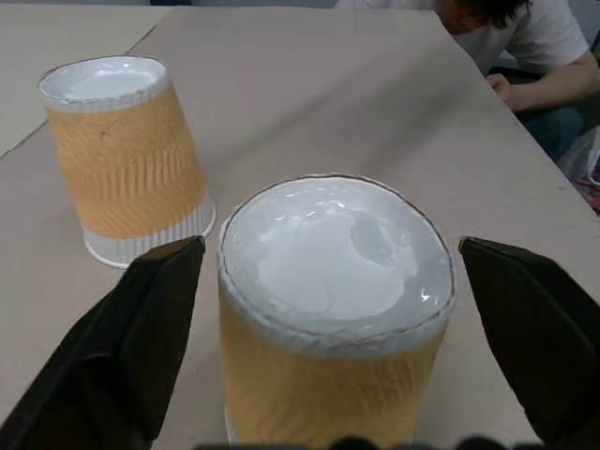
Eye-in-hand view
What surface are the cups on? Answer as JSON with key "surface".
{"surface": "table"}

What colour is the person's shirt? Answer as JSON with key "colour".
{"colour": "white"}

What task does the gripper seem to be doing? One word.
Grasping

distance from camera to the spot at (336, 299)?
7.9cm

